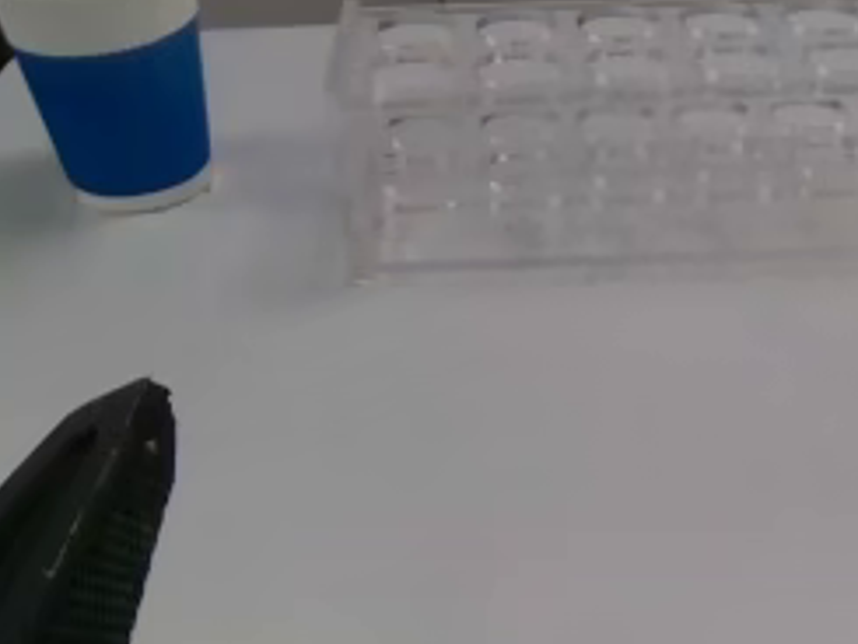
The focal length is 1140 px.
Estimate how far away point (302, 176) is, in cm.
47.3
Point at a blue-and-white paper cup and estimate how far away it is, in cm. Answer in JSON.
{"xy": [103, 43], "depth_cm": 40.2}
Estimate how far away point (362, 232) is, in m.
0.40
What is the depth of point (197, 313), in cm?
40.1
